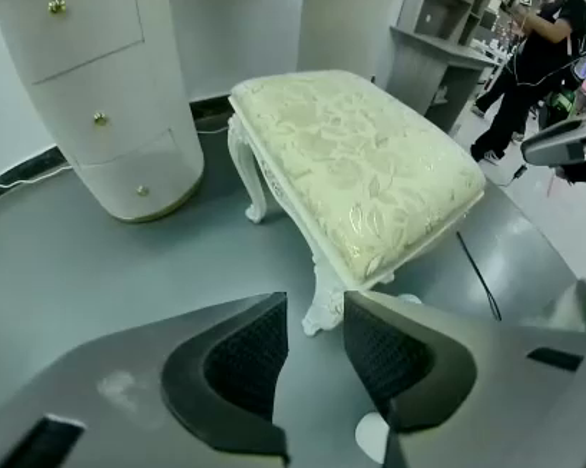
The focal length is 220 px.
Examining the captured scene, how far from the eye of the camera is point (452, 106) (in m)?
1.338

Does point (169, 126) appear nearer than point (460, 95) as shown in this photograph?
Yes

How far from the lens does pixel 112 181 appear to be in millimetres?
416

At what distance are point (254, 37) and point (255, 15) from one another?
0.102 metres

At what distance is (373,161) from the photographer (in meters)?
0.224

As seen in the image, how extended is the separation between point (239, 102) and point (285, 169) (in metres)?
0.145

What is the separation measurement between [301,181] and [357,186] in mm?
58

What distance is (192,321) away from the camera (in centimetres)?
8.4

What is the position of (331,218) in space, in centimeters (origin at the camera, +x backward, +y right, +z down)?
(-19.9, 3.6, -1.4)

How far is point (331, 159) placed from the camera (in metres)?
0.222

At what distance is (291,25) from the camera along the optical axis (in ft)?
2.282

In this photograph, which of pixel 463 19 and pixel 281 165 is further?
pixel 463 19

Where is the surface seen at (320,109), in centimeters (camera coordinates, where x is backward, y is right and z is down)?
(-25.4, 3.5, -16.5)

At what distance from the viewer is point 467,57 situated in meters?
0.752

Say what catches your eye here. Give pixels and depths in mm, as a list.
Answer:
- stool (348, 166): 219 mm

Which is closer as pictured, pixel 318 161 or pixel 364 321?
pixel 364 321

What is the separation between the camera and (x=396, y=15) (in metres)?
0.799

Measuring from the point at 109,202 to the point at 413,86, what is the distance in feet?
5.278
